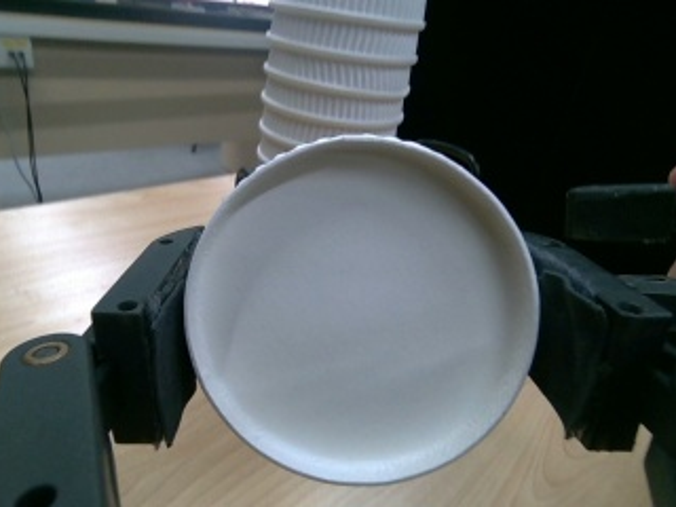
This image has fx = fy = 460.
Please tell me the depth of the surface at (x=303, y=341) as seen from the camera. about 8.3 cm
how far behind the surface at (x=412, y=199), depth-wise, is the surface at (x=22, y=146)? about 121.1 cm
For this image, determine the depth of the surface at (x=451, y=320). about 8.3 cm
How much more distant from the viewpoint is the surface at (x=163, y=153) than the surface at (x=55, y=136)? about 113.4 cm
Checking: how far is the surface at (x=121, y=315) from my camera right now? about 6.8 cm
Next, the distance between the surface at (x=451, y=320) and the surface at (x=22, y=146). about 157.6 cm
